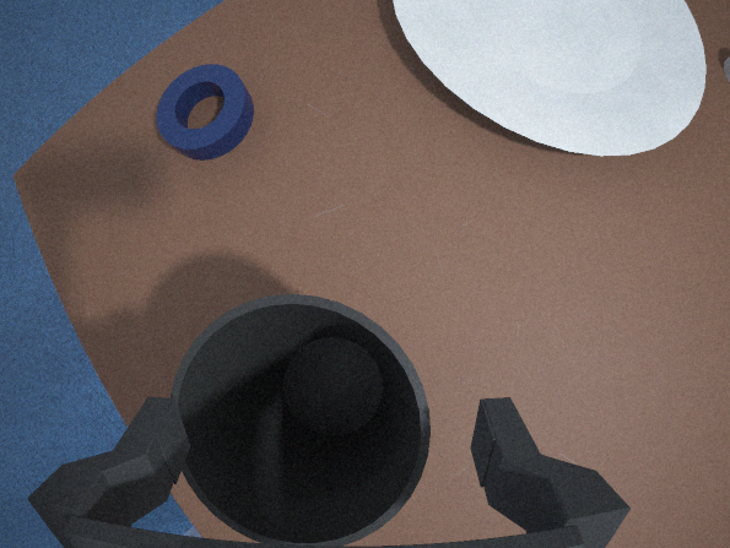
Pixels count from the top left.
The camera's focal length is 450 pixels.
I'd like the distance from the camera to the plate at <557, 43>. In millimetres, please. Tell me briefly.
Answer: The plate at <557, 43> sits about 252 millimeters away.
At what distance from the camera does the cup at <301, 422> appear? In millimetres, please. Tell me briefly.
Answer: I'd say 233 millimeters.
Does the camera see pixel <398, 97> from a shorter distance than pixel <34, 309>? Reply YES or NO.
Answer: YES
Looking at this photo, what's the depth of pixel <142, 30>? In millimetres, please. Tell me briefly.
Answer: Close to 1098 millimeters.
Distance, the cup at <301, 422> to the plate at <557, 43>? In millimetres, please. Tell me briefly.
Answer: Around 281 millimeters.
